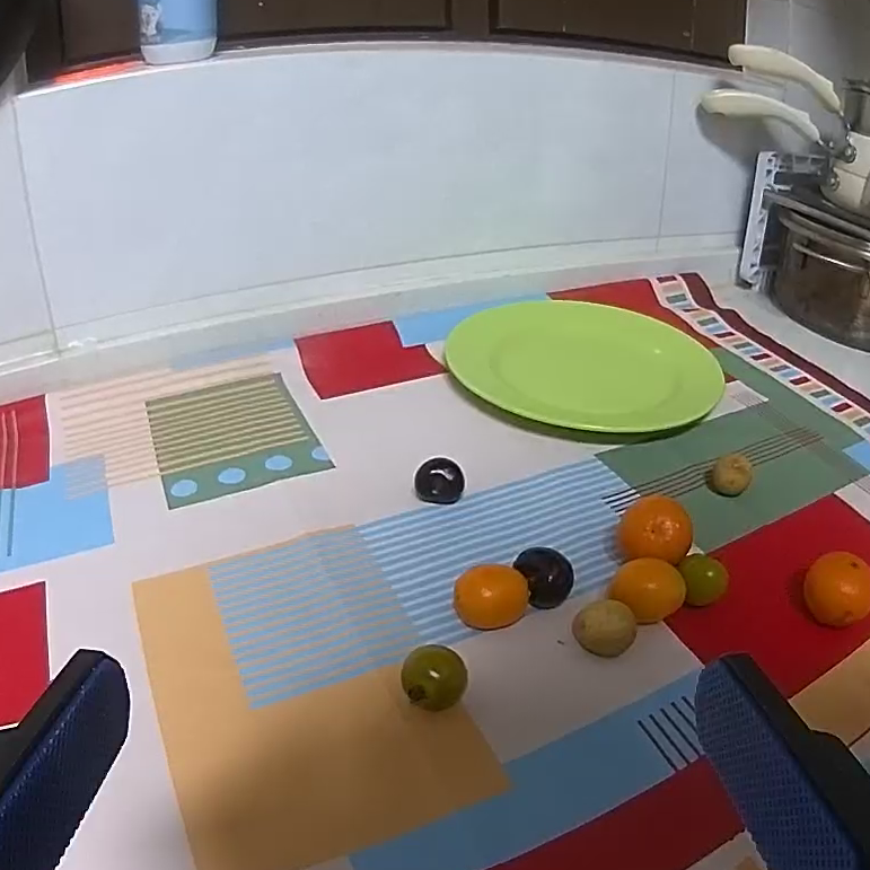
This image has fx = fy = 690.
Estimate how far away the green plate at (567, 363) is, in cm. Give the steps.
True size ~ 21.9 cm
Edges: (446, 344), (723, 390)
Size in pixels = sqrt((723 - 446)**2 + (390 - 344)**2) = 281 px
Distance from the camera = focal length * true size / size in pixels = 690 * 21.9 / 281 = 53.8 cm
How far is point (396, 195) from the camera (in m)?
0.543
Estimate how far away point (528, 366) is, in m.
0.538
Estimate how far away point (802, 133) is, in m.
0.574
